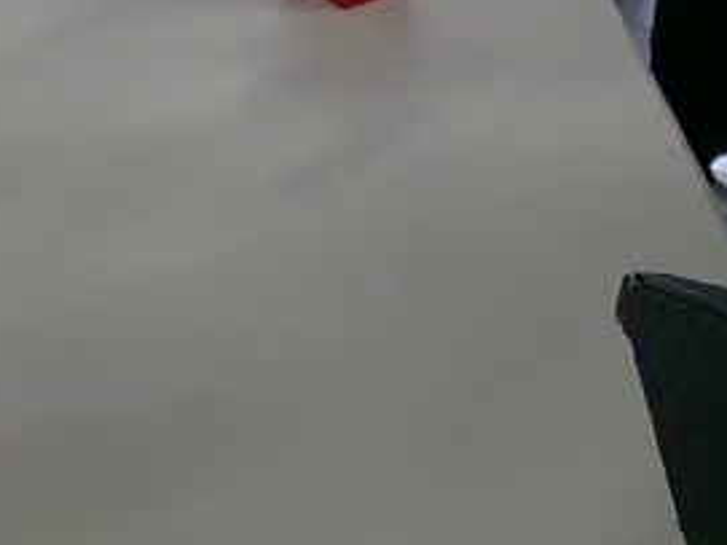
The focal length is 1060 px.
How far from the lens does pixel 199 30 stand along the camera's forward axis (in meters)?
0.324

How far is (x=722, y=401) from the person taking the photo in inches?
3.49

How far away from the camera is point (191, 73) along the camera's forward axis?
30.4 centimetres

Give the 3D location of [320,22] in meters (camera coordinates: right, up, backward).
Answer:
(-0.014, 0.081, -0.341)

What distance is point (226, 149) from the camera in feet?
0.912

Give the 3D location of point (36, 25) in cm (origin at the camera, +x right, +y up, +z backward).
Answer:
(-10.0, 7.6, -31.1)

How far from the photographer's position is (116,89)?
0.956 feet

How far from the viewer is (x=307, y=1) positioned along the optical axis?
35.0 centimetres

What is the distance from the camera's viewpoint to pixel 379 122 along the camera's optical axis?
0.302m

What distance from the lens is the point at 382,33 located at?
0.341 m

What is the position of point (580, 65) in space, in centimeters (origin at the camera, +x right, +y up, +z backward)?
(6.7, 6.6, -34.6)

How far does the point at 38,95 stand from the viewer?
0.283 metres
